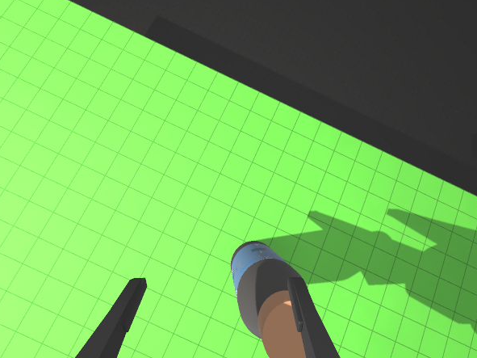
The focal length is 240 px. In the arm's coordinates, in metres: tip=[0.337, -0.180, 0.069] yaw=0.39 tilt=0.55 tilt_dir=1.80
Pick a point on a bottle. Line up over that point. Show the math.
Bottle: pixel (266, 298)
Going straight down, the gripper lands at: (216, 234)
Gap right in the image ≈ 0.027 m
Gap up in the image ≈ -0.019 m
Image right, in the arm's axes = (cos(yaw), sin(yaw)) = (cos(0.39), sin(0.39)) = (0.925, 0.380)
Image up, in the arm's axes = (-sin(yaw), cos(yaw)) = (-0.380, 0.925)
Move = gap right · image right + gap up · image up = 0.027 · (0.925, 0.380) + (-0.019) · (-0.380, 0.925) = (0.032, -0.007) m
New position = tip + move = (0.337, -0.180) + (0.032, -0.007) = (0.369, -0.187) m
Length of the move = √(0.032² + (-0.007)²) = 0.033 m
Already lined up (within 0.02 m)? 0.033 ≥ 0.02, so no
